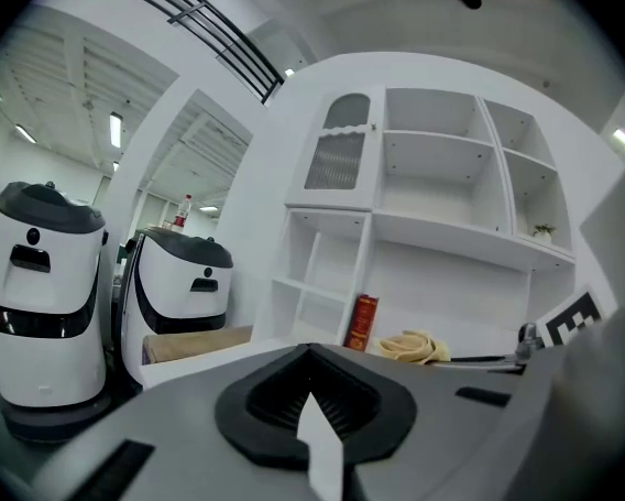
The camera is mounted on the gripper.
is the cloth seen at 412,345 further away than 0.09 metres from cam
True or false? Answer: true
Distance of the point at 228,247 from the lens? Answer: Around 1.22 metres.
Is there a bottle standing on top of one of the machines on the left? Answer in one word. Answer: Yes
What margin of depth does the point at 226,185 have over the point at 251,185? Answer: Approximately 2.10 metres.
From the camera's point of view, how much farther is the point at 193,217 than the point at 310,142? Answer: Roughly 4.02 metres farther from the camera.
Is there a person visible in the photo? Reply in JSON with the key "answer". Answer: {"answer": "no"}
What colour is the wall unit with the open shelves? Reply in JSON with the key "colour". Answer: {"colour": "white"}
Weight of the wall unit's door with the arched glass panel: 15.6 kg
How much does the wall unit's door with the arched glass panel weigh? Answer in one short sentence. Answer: The door weighs 15.6 kg.
